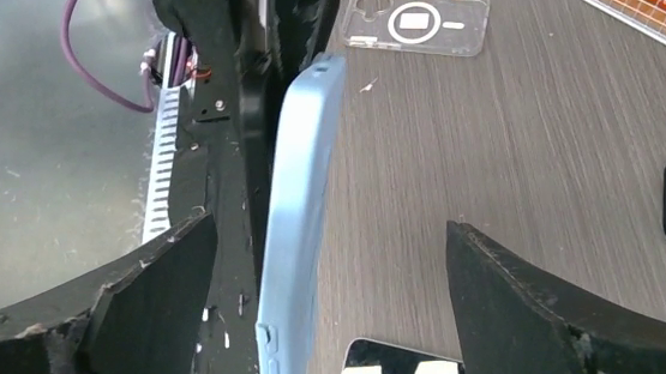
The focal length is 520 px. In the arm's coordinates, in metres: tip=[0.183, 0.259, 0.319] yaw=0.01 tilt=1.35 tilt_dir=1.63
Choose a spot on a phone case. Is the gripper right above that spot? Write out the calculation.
Phone case: pixel (309, 114)
Going straight down, the gripper lands at: (412, 358)
Error right in the image: about -0.004 m
Error up in the image: about 0.029 m
Image right, in the arm's axes = (cos(yaw), sin(yaw)) = (cos(0.01), sin(0.01)) = (1.000, 0.010)
Image up, in the arm's axes = (-sin(yaw), cos(yaw)) = (-0.010, 1.000)
Move = error right * image right + error up * image up = -0.004 * (1.000, 0.010) + 0.029 * (-0.010, 1.000) = (-0.004, 0.029) m
New position = tip + move = (0.183, 0.259) + (-0.004, 0.029) = (0.179, 0.288) m
Distance to move = sqrt((-0.004)^2 + 0.029^2) = 0.029 m
Lined up (within 0.02 m)? 0.029 >= 0.02, so no
